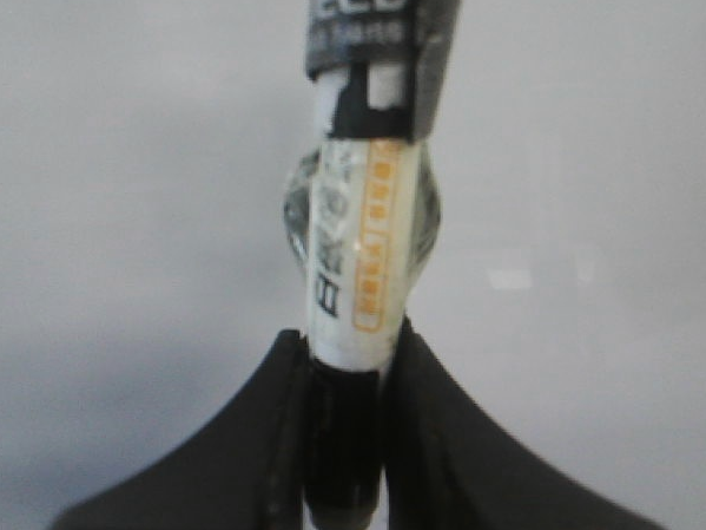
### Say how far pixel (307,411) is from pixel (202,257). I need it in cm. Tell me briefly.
Best guess: 13.5 cm.

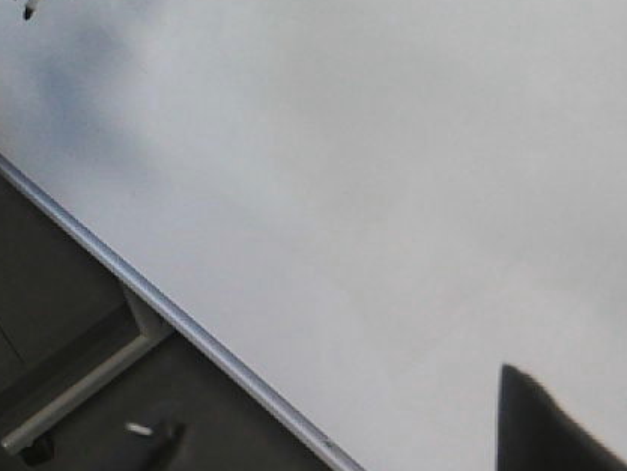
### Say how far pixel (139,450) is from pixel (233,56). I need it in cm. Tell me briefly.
Best guess: 43.9 cm.

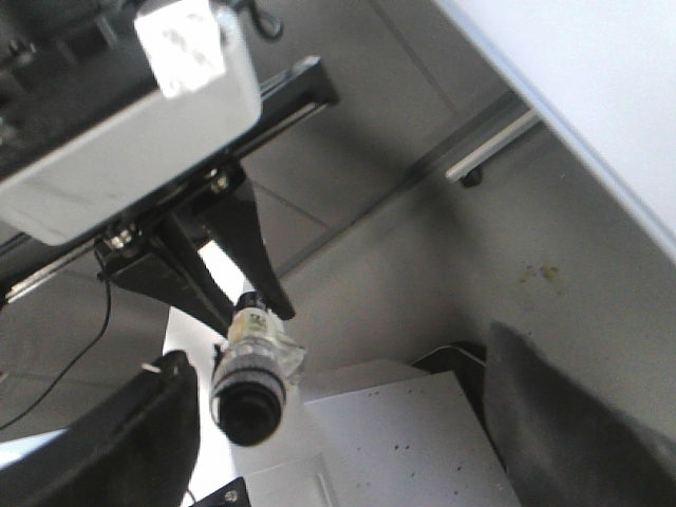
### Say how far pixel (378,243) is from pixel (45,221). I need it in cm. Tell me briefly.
Best guess: 115.7 cm.

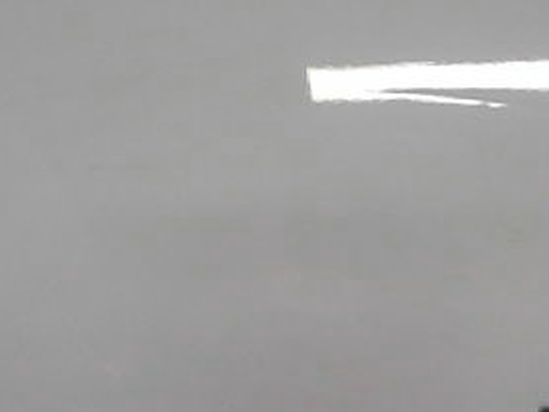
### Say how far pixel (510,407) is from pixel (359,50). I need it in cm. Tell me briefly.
Best guess: 15.3 cm.

